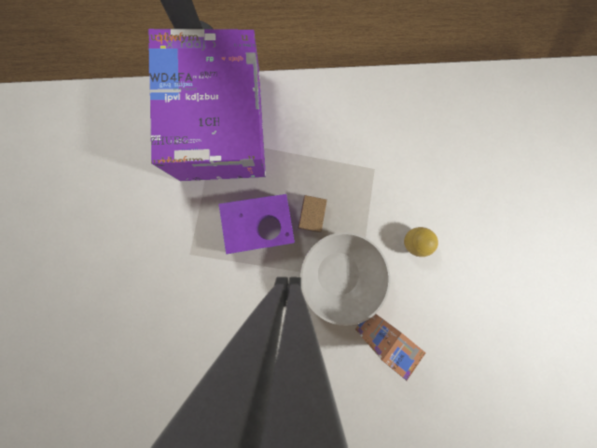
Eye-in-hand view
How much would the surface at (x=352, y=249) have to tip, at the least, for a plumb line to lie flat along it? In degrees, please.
Approx. 51°
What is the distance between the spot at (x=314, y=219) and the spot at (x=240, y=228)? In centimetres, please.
Approx. 13.3 cm
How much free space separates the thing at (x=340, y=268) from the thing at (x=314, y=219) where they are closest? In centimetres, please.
Approx. 1.5 cm
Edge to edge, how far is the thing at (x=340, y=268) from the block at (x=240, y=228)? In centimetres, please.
Approx. 2.8 cm
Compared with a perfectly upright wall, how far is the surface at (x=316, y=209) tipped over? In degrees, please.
Approx. 90°
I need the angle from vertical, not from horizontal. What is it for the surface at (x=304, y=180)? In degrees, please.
Approx. 90°
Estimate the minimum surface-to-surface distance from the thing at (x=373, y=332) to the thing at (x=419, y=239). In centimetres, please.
Approx. 12.9 cm
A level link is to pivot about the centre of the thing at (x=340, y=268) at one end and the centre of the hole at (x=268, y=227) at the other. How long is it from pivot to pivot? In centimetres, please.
Approx. 15.7 cm
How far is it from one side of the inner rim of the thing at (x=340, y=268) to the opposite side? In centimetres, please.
Approx. 14.8 cm
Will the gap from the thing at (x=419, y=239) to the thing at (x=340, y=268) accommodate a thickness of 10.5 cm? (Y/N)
N
